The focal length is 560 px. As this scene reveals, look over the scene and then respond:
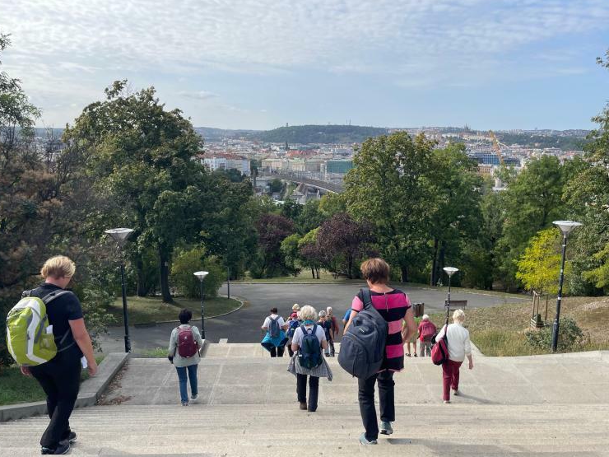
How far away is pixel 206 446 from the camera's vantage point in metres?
4.83

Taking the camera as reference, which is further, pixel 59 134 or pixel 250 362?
pixel 59 134

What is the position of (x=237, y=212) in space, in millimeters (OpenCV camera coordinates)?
(-3343, -778, 27858)

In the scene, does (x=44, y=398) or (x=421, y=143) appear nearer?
(x=44, y=398)

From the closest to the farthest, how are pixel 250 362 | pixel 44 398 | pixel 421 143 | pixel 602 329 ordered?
pixel 44 398 → pixel 250 362 → pixel 602 329 → pixel 421 143

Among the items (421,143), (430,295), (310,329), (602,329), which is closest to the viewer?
(310,329)

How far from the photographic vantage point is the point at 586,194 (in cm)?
2279

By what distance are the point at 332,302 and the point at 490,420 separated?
22.2m

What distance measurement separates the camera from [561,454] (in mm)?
4477

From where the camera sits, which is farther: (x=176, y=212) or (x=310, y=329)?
(x=176, y=212)

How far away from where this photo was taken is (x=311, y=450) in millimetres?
4619

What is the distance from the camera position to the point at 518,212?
3809 centimetres

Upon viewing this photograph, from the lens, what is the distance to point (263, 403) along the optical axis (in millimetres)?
8699

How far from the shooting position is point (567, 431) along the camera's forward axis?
18.4 feet

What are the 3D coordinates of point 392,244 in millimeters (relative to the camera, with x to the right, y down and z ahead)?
(5744, 1080, 36572)

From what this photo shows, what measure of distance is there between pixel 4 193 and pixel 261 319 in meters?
16.7

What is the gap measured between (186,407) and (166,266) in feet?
69.1

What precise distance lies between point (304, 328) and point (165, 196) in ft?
62.8

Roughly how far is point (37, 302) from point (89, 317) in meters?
8.98

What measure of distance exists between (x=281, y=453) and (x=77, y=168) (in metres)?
10.6

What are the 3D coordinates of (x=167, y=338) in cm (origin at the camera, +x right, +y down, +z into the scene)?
(-549, 439, 2237)

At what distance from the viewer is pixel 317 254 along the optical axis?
36833 mm

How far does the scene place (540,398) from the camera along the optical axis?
28.8 ft
